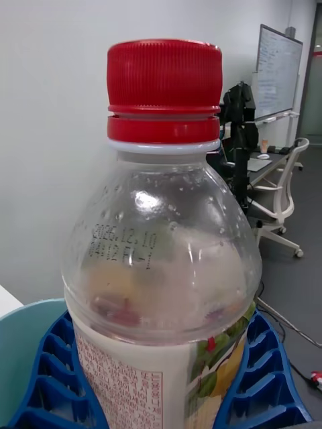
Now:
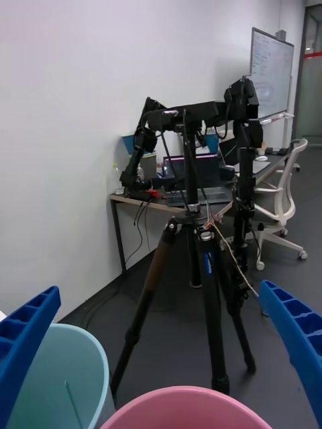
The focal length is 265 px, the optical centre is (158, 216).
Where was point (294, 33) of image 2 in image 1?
[304, 30]
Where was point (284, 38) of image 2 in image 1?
[293, 35]
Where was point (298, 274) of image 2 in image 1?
[294, 271]
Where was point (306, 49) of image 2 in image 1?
[316, 46]
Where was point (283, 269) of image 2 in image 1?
[279, 266]
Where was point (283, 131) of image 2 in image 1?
[287, 129]
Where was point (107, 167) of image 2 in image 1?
[111, 160]
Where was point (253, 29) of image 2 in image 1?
[262, 26]
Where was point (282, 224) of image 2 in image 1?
[279, 222]
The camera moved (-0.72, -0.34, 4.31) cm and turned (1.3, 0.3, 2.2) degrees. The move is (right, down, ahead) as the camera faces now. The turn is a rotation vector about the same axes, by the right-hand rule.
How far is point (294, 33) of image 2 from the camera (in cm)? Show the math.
In image 1: (304, 30)
Lens distortion: too large to triangulate
Estimated depth ≈ 458.0 cm
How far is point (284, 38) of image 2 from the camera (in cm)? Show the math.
In image 1: (293, 35)
Lens distortion: too large to triangulate
Estimated depth ≈ 404.8 cm
